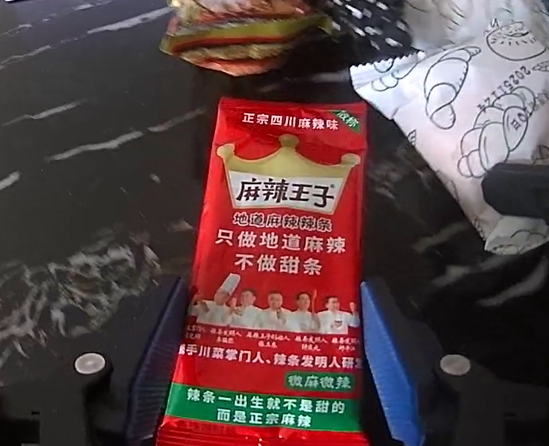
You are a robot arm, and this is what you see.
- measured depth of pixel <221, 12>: 0.138 m
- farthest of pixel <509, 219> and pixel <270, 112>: pixel <270, 112>
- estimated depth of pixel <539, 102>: 0.116 m
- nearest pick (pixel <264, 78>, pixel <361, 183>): pixel <361, 183>
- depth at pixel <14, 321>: 0.126 m
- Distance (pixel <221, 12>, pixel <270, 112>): 0.043 m
